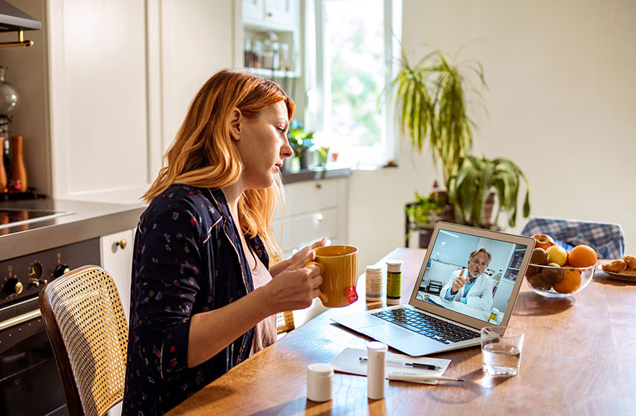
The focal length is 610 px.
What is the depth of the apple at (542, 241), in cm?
168.1
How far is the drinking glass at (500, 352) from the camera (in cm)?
109.4
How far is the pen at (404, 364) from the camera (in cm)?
110.9
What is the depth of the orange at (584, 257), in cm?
156.2
